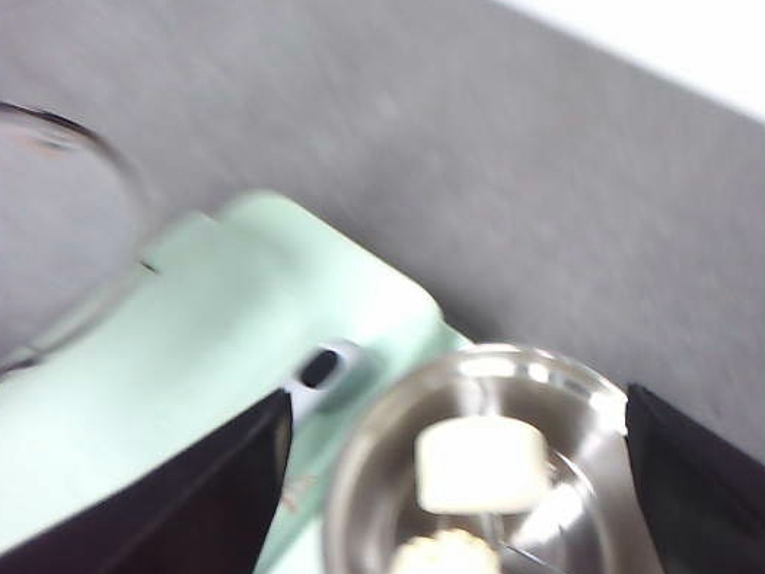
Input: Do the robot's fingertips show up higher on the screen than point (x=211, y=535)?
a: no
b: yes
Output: b
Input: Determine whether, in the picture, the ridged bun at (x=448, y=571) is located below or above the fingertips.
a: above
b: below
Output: b
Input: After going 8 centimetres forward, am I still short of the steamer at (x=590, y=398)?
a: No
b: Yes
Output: b
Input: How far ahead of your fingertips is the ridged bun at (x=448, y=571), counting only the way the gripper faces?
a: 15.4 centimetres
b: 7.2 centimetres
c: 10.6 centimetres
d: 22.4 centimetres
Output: c
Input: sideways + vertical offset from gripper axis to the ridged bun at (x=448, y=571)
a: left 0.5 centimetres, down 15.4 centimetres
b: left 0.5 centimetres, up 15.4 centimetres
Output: a
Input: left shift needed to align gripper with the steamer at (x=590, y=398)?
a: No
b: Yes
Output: a
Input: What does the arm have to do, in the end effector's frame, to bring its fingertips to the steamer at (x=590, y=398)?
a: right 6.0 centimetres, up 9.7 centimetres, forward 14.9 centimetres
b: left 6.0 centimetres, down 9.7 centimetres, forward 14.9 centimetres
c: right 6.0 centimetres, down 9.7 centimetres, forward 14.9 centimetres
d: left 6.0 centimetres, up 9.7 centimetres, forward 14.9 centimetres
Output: c
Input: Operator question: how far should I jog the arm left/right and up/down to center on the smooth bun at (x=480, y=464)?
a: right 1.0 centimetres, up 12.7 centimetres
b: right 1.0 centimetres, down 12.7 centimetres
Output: b
